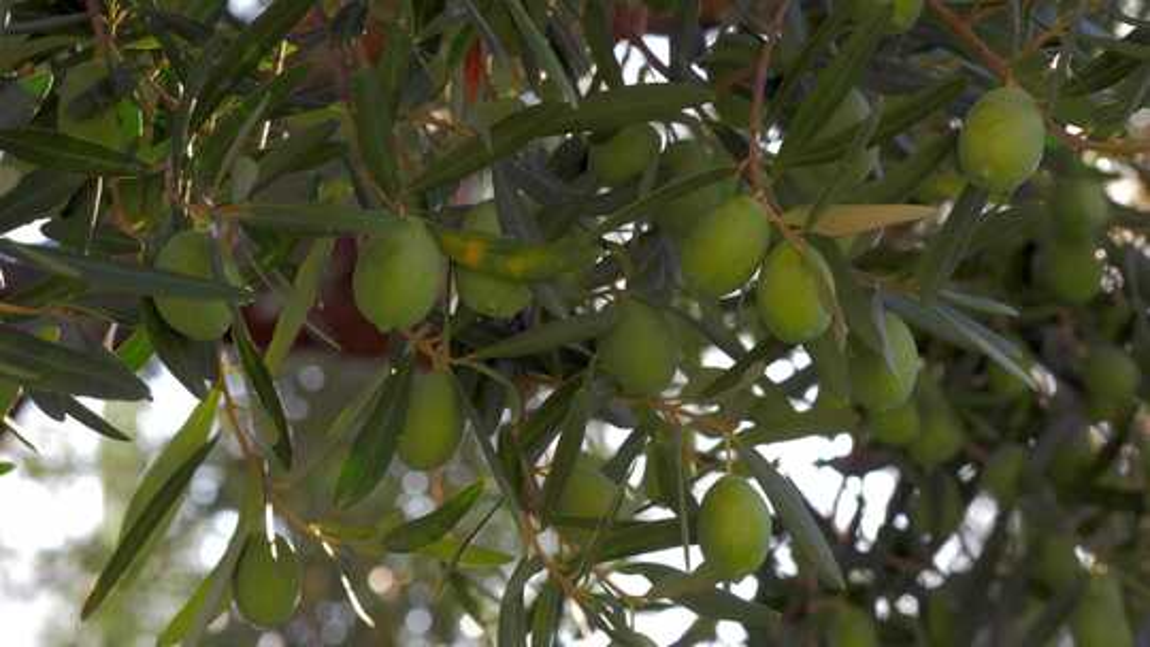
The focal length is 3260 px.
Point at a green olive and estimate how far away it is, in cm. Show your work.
Pixel: (486, 284)
Opposite edges: (475, 207), (499, 318)
Span in pixels = √((499 - 475)² + (318 - 207)²) = 114 px
True span ≈ 2.3 cm
Distance from the camera = focal length × true span / span in pixels = 3260 × 2.3 / 114 = 65.8 cm
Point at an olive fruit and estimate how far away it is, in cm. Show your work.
Pixel: (399, 275)
Opposite edges: (380, 328), (418, 220)
Span in pixels = √((418 - 380)² + (328 - 220)²) = 114 px
True span ≈ 2.3 cm
Distance from the camera = focal length × true span / span in pixels = 3260 × 2.3 / 114 = 65.8 cm
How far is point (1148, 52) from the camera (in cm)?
67.3
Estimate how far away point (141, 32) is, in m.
0.72
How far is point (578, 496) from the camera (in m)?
0.75
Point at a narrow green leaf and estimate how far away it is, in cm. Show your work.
Pixel: (311, 218)
Opposite edges: (218, 211), (395, 222)
Span in pixels = √((395 - 218)² + (222 - 211)²) = 177 px
True span ≈ 3.6 cm
Distance from the camera = focal length × true span / span in pixels = 3260 × 3.6 / 177 = 66.3 cm
